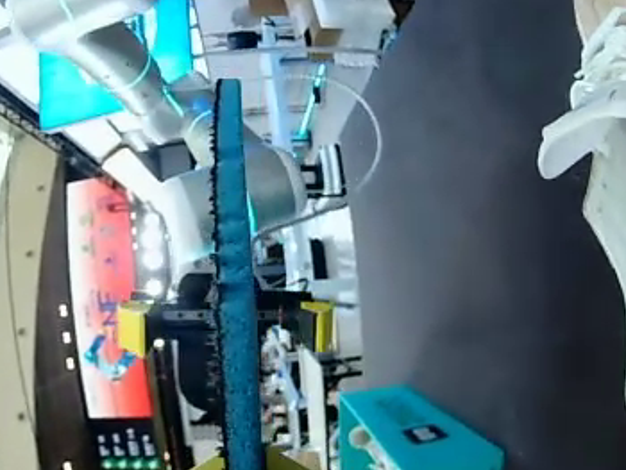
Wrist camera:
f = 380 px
Of the surface at (458, 249) and the surface at (149, 256), the camera is closer to the surface at (458, 249).
Comparing the surface at (399, 25) and the surface at (539, 293), the more distant object is the surface at (399, 25).
Seen from the camera, the surface at (499, 445) lies at a depth of 379 mm.
Judging by eye, the surface at (349, 417) is 679 mm from the camera.
Judging by eye, the surface at (15, 54) is 2354 mm from the camera.
Taking depth into account, the surface at (499, 445) and the surface at (149, 256) are 6564 mm apart.
